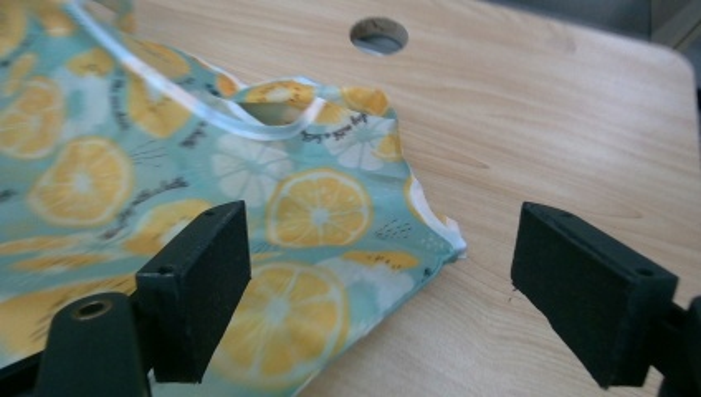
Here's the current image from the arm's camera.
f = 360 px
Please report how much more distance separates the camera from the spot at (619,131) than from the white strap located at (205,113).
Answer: about 5.4 cm
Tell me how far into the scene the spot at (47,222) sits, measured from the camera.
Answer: about 19.5 cm
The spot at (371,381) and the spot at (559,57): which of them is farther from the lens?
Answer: the spot at (559,57)
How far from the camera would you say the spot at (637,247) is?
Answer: about 21.1 cm
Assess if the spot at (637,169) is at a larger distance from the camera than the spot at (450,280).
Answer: yes
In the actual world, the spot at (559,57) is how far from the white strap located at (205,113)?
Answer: about 27.7 cm
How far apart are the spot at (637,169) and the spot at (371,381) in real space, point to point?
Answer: about 22.2 cm
